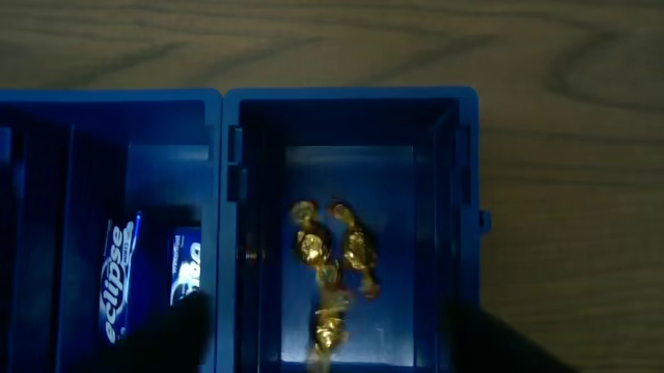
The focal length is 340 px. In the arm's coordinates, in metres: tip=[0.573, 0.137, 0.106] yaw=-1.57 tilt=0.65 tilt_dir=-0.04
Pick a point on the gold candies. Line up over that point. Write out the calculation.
Gold candies: pixel (332, 263)
Where the gripper would land: (340, 246)
Gap right in the image ≈ -0.005 m
Gap up in the image ≈ -0.010 m
Image right, in the arm's axes = (cos(yaw), sin(yaw)) = (cos(-1.57), sin(-1.57)) = (0.001, -1.000)
Image up, in the arm's axes = (-sin(yaw), cos(yaw)) = (1.000, 0.001)
Move = gap right × image right + gap up × image up = -0.005 × (0.001, -1.000) + (-0.010) × (1.000, 0.001) = (-0.010, 0.005) m
Target = tip + move = (0.573, 0.137) + (-0.010, 0.005) = (0.563, 0.142) m
Length of the move = √((-0.010)² + 0.005²) = 0.011 m
Lined up to begin with (within 0.02 m)? 0.011 < 0.02, so yes
